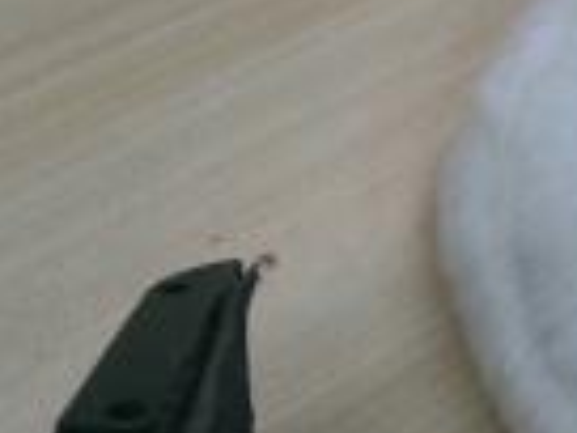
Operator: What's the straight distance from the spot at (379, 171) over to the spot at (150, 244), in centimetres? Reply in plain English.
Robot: Somewhere around 4.0 centimeters.
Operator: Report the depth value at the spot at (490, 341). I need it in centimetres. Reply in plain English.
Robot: Its depth is about 14.0 centimeters.
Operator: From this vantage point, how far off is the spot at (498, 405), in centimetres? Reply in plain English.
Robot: It's roughly 14.0 centimeters from the lens.
